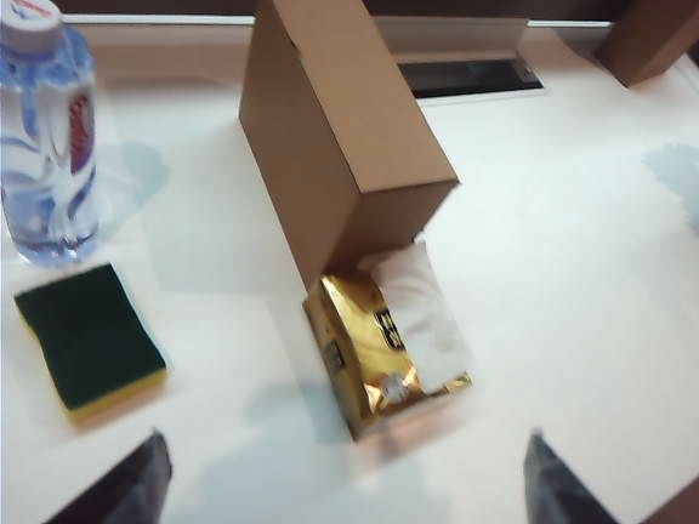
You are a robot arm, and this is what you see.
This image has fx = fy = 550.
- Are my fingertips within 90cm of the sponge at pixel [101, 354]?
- Yes.
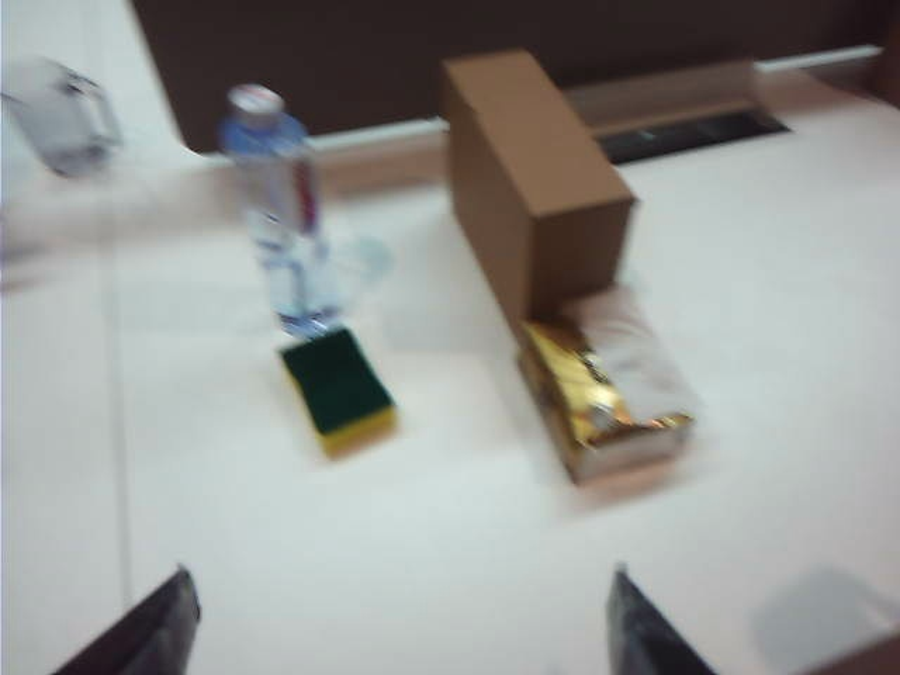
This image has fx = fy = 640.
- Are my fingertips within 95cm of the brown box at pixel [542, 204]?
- Yes.
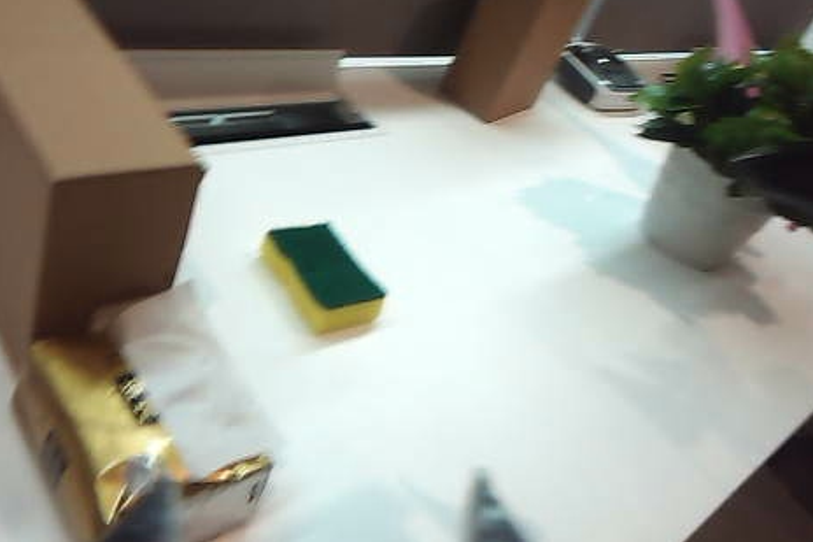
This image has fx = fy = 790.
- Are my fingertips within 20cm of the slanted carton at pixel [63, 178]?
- No.
